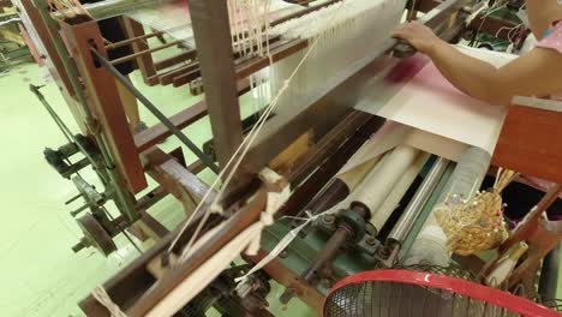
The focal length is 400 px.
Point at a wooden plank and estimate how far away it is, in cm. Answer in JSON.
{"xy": [106, 102], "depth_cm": 130.3}
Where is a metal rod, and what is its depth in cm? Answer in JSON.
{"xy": [155, 111], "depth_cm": 123.1}
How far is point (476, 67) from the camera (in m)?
1.44
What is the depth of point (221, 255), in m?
0.79
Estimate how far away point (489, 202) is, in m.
1.13
